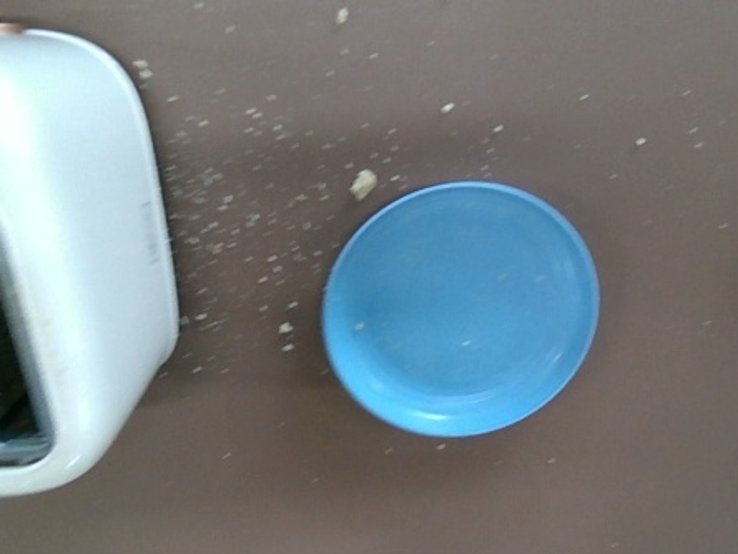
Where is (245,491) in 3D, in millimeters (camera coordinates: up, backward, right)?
(-180, -531, -104)

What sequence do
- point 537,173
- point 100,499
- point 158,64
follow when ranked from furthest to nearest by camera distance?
point 100,499 > point 537,173 > point 158,64

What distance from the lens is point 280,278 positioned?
1.537 ft

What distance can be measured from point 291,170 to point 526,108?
16.2 cm

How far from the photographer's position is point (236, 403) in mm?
502

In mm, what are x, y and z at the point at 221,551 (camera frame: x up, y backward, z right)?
(-241, -552, -129)

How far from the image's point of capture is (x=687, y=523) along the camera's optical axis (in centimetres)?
56.0

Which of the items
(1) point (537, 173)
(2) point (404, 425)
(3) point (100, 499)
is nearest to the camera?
(1) point (537, 173)

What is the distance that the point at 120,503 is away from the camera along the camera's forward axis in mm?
531

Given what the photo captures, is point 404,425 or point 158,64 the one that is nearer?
point 158,64

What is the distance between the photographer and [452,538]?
1.824 ft

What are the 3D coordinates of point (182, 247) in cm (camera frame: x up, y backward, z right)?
(2.0, -45.8, -13.0)

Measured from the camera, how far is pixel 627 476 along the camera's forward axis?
54.0 cm

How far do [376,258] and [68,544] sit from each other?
0.369m

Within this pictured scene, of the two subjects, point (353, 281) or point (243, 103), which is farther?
point (353, 281)

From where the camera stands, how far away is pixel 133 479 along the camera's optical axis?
0.524 m

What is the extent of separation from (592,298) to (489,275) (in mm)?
75

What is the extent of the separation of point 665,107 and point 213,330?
354mm

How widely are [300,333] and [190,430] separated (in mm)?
123

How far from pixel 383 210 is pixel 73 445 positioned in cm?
22.8

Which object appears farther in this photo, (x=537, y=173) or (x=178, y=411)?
(x=178, y=411)

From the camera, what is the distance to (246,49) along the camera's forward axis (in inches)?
16.39

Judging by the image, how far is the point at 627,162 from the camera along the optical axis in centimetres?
44.7
